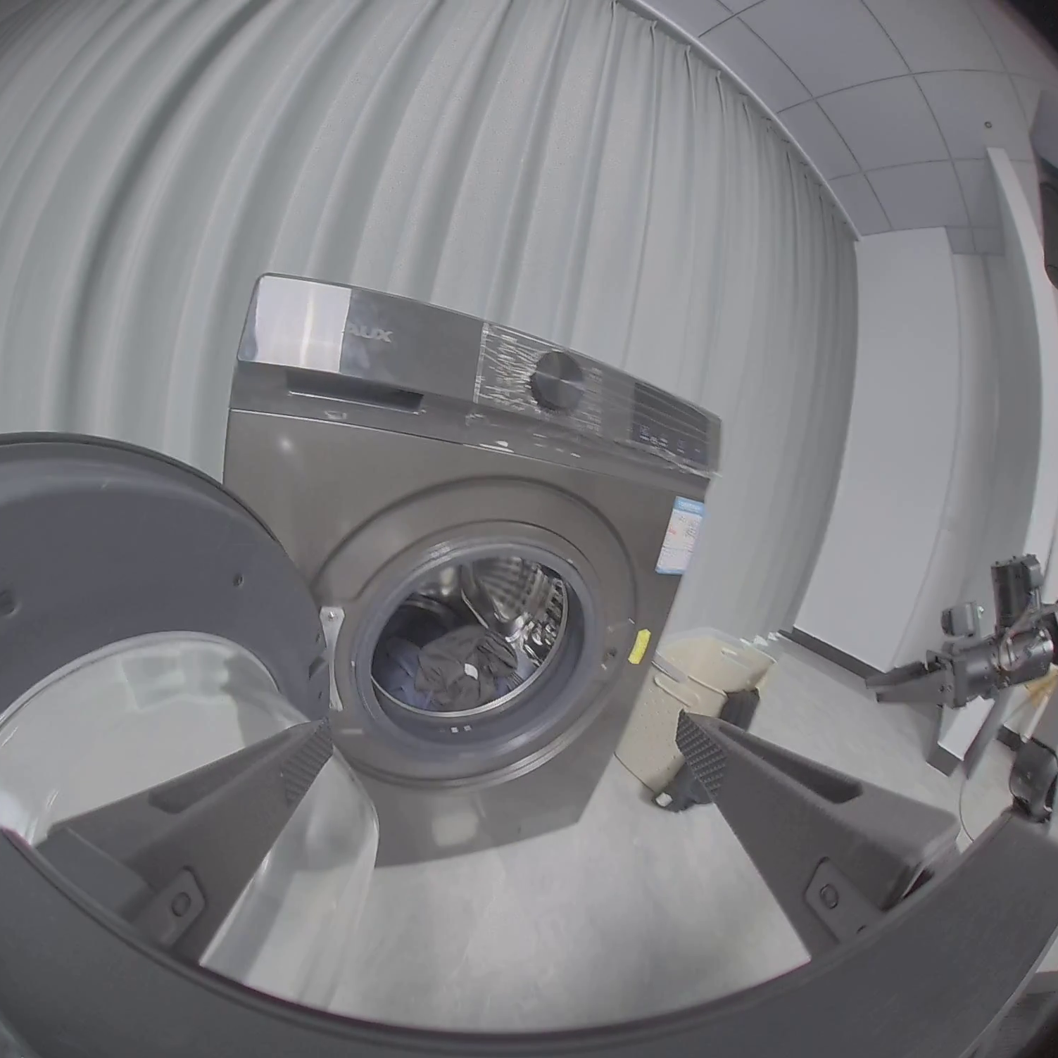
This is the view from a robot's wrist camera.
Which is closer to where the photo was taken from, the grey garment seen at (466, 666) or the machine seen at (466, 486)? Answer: The machine.
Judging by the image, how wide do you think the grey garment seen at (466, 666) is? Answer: 7.2 inches.
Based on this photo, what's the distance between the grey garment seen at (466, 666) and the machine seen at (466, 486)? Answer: 15.4 inches.
